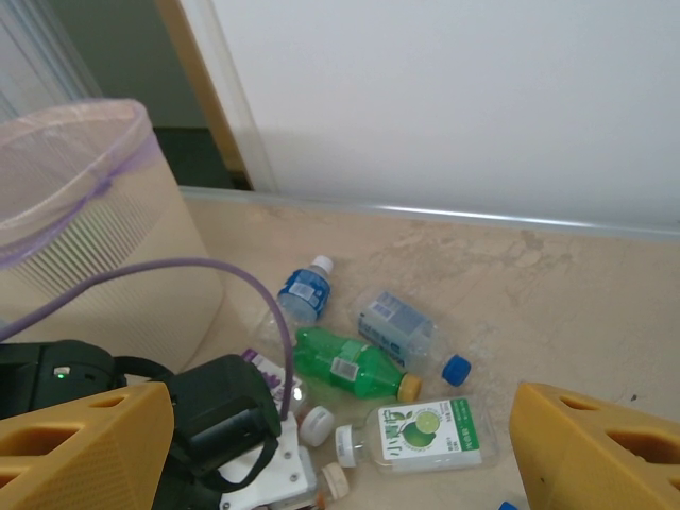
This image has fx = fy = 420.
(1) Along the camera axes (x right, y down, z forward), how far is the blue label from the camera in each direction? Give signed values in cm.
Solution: (6.9, 8.6, 49.8)
